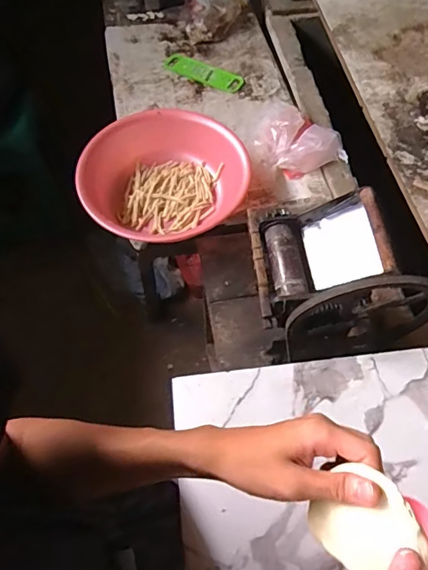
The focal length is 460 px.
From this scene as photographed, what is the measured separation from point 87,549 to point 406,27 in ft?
5.80

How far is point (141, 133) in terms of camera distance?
121.7 centimetres

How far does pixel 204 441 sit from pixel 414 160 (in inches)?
44.50

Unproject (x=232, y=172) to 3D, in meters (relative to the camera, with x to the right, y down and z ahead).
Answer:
(0.049, -0.298, 1.190)

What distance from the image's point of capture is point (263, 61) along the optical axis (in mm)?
1510

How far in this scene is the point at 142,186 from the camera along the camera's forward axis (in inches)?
47.40

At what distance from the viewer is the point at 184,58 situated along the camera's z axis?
1.52 metres

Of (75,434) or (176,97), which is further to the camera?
(176,97)

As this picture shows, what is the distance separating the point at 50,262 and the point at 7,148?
0.44m

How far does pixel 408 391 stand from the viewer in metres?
0.71

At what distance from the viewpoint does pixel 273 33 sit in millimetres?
1556

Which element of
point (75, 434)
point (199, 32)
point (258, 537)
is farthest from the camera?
point (199, 32)

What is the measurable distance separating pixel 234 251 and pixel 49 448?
2.410 ft

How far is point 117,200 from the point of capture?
1238 mm

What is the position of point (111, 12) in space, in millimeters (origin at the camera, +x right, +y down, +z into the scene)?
(-373, -997, 1632)

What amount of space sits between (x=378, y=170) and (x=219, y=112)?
0.51 meters

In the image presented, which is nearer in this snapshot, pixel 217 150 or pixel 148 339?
pixel 217 150

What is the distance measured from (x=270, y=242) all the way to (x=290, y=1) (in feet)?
4.29

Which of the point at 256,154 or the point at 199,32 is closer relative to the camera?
the point at 256,154

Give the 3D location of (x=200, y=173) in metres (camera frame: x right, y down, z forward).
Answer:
(-0.035, -0.307, 1.235)

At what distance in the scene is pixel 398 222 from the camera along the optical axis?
1.07 m

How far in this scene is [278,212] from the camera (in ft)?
2.82

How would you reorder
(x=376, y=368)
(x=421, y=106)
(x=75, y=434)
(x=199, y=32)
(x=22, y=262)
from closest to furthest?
(x=75, y=434), (x=376, y=368), (x=421, y=106), (x=199, y=32), (x=22, y=262)
